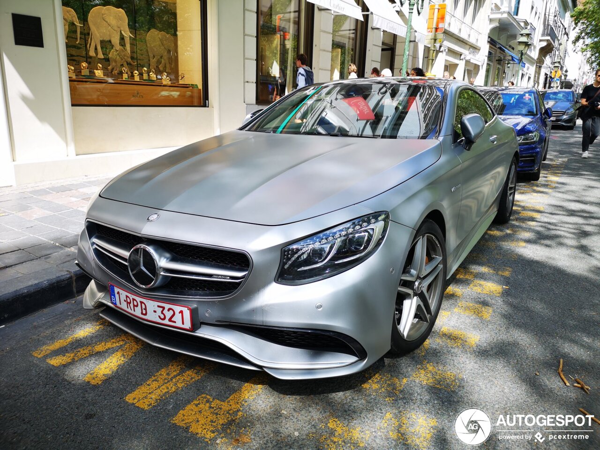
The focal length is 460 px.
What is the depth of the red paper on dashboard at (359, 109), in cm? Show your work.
Edge pixels: (342, 99), (374, 118)
Real size ≈ 26.8 cm
Size in the image = √((374 − 342)² + (118 − 99)²) = 37 px
Distance from the camera = focal length × real size ÷ size in the image = 460 × 26.8 ÷ 37 = 333.2 cm
